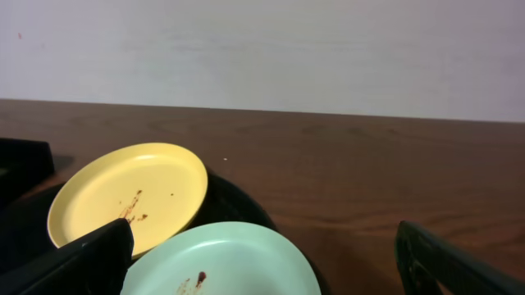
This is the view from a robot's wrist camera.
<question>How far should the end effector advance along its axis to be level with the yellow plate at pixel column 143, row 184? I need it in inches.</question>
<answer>9.4 inches forward.</answer>
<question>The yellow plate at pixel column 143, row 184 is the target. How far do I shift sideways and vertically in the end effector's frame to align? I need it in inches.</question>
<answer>It's 6.4 inches left and 5.1 inches down.</answer>
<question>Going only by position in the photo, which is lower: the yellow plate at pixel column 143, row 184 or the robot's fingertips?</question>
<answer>In the photo, the robot's fingertips appear lower than the yellow plate at pixel column 143, row 184.</answer>
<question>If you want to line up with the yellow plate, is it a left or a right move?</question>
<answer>I'd say left.</answer>
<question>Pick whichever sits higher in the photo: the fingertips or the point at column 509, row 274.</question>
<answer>The fingertips are higher in the photo.</answer>
